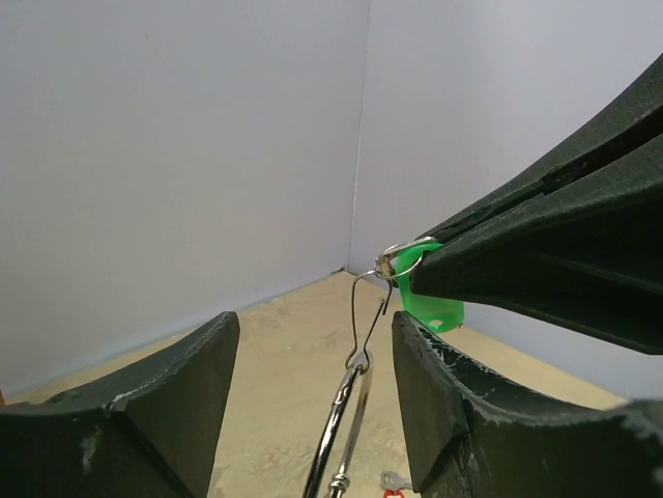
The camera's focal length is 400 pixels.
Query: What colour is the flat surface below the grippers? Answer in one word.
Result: Tan
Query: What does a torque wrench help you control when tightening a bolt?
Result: How tightly it is turned
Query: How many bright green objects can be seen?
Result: There is one bright green object.
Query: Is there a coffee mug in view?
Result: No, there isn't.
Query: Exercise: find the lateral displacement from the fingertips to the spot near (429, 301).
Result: Right 4.1 centimetres.
